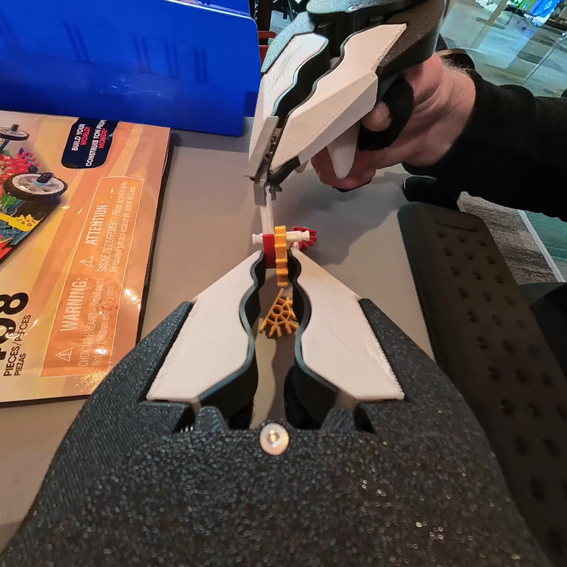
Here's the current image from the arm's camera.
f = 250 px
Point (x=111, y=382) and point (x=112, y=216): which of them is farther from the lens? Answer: Point (x=112, y=216).
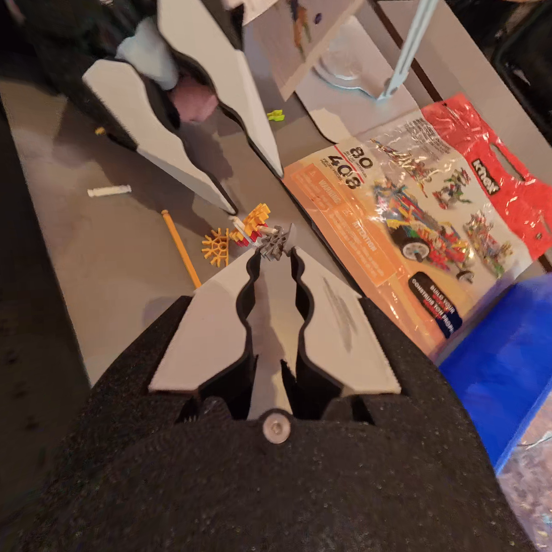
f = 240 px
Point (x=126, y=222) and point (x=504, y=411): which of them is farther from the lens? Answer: Point (x=126, y=222).
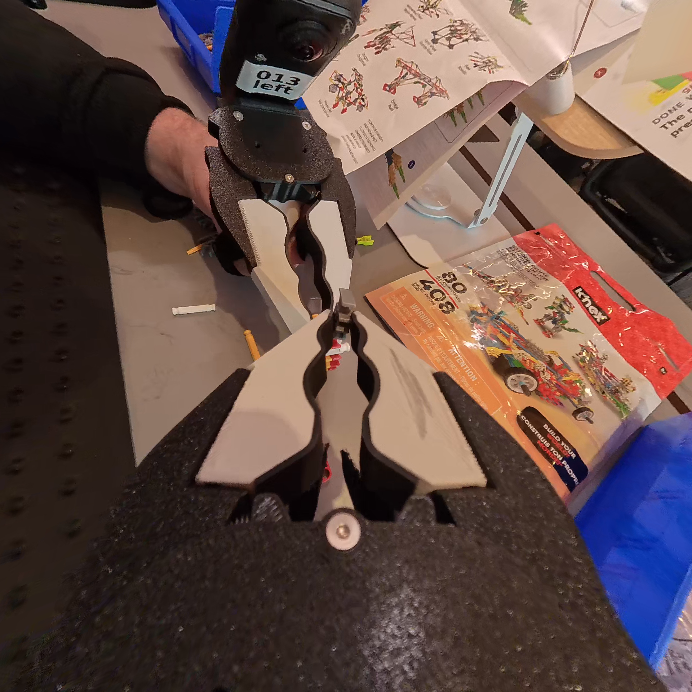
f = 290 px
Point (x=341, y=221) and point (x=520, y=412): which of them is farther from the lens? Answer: Point (x=520, y=412).
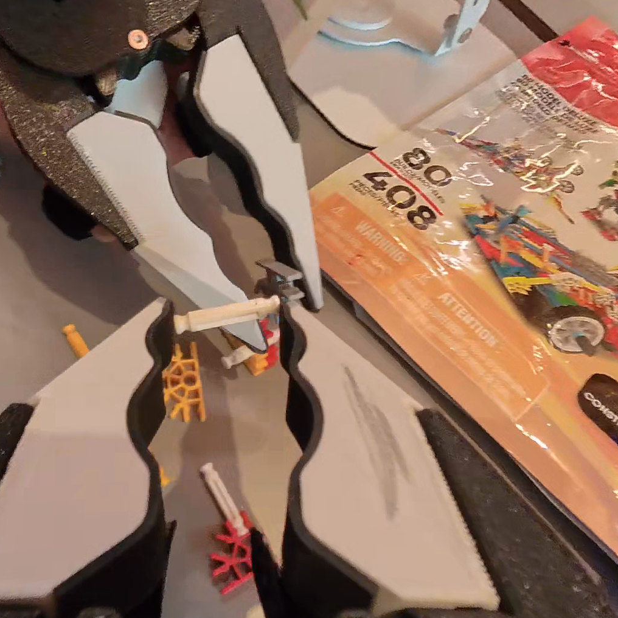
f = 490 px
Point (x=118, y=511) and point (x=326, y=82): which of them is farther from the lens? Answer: Point (x=326, y=82).
